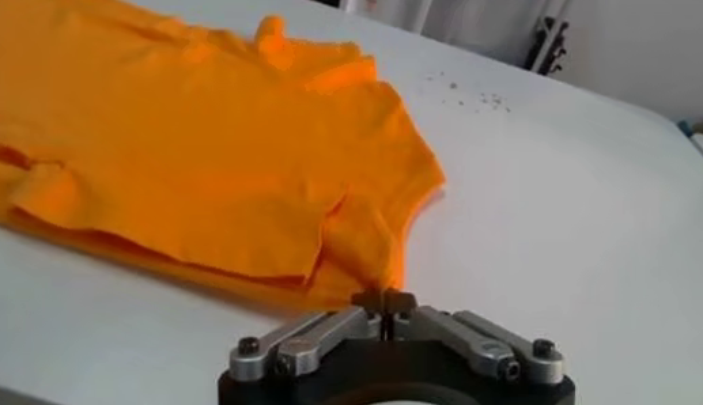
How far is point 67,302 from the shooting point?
0.693ft

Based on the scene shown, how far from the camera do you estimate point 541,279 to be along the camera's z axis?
304mm

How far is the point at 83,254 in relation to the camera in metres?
0.234

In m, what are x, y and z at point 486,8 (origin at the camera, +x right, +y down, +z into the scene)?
(0.558, -0.802, 1.810)

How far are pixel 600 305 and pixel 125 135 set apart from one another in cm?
34.7

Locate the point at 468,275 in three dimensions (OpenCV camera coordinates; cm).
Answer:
(7.6, 4.7, 29.0)

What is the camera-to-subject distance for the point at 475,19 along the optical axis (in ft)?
6.055

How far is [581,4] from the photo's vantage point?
1.724 metres

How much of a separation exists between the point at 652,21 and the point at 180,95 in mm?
1994

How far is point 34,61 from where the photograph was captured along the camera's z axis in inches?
13.89

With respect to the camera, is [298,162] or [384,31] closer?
[298,162]

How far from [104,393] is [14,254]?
0.093m

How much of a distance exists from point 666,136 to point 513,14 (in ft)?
4.650

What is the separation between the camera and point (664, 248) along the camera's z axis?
37.3 centimetres

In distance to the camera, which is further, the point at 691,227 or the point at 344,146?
the point at 691,227

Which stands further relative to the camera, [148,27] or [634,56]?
[634,56]

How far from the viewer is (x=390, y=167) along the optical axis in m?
0.351

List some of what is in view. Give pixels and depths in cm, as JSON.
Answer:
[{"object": "T-shirt", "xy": [166, 144], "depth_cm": 31.4}]
